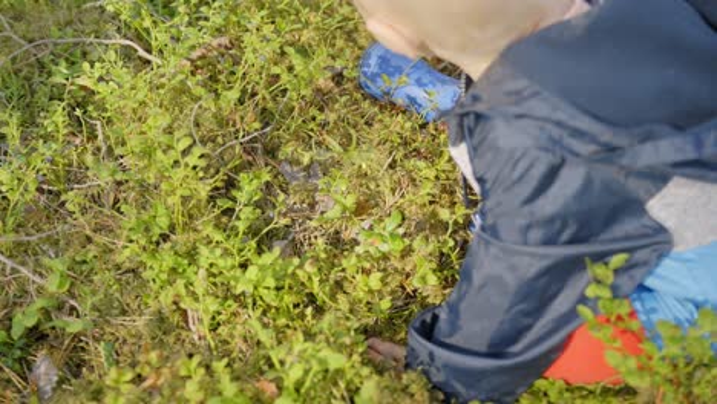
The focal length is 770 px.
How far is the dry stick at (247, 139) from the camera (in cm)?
263.6
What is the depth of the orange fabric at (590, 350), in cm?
195.5
